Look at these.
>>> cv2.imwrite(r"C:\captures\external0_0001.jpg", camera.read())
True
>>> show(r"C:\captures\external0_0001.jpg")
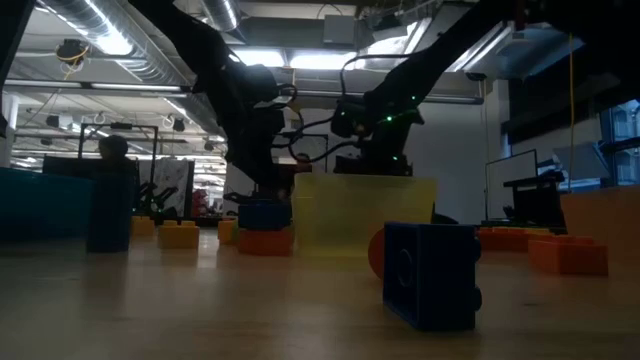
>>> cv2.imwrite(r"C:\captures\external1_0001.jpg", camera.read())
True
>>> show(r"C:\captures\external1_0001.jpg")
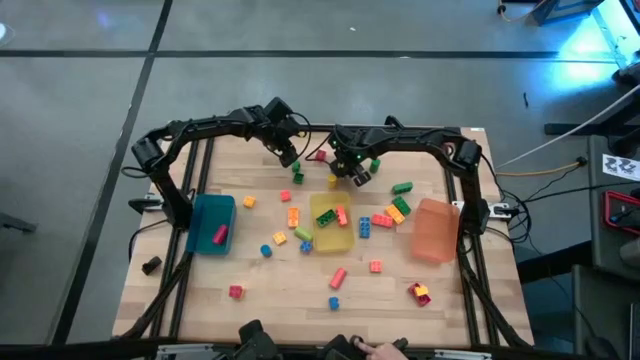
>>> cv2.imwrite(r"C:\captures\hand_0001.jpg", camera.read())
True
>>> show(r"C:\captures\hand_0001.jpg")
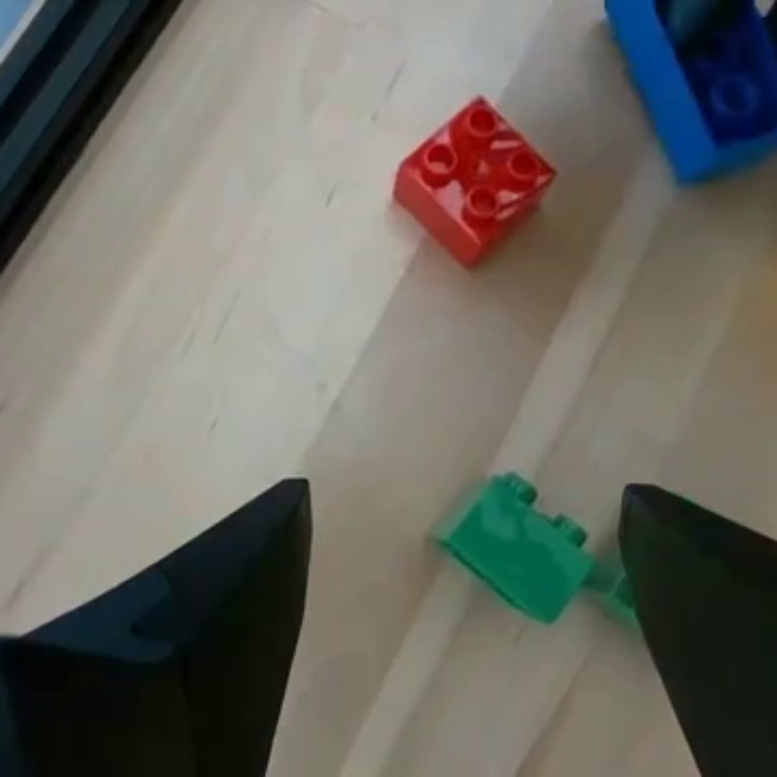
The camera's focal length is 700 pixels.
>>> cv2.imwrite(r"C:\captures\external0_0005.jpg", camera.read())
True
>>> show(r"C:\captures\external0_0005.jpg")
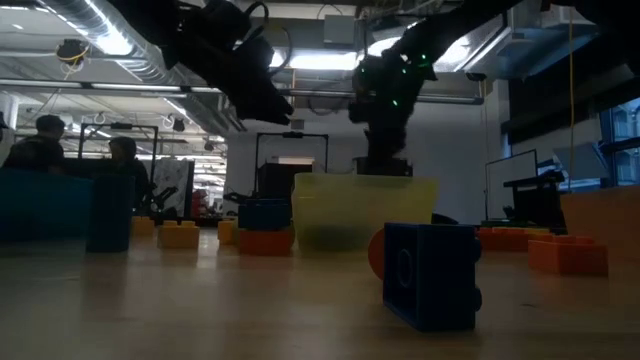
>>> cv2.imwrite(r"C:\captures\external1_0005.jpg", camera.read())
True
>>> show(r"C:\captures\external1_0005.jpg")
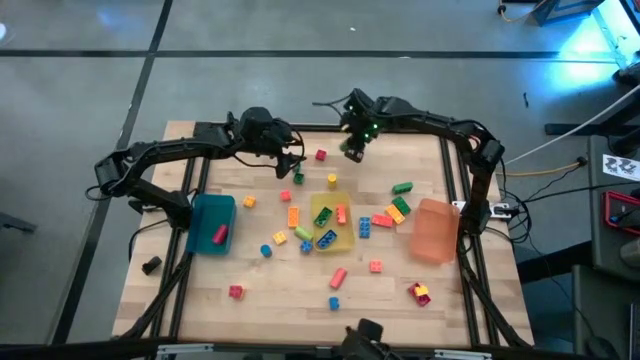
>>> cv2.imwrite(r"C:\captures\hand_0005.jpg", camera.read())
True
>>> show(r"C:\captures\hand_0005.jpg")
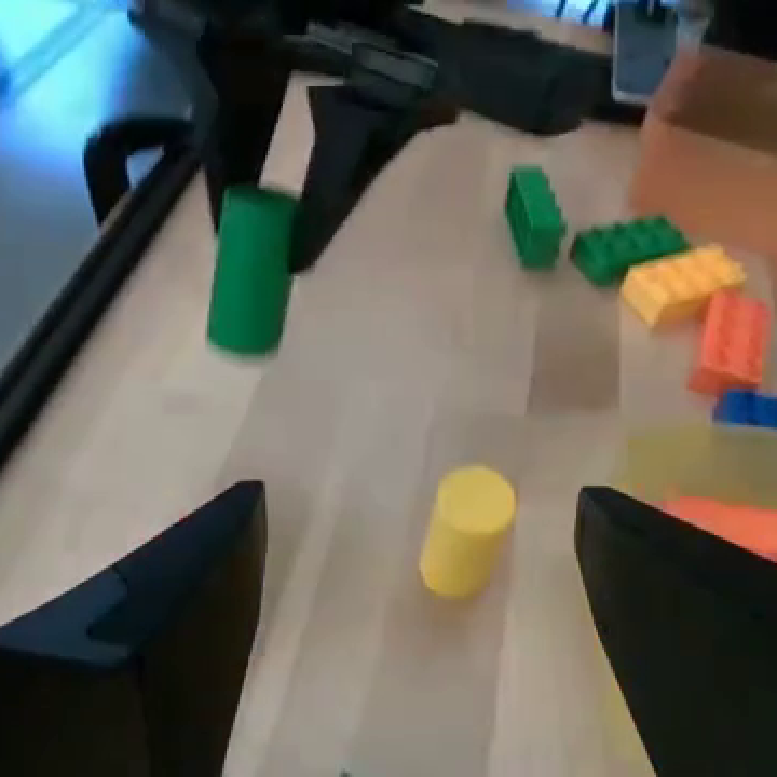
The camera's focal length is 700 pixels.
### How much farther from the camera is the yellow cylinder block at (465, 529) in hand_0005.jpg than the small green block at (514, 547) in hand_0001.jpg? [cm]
9.3cm.

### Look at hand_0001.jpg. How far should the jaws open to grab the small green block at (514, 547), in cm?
About 2.2cm.

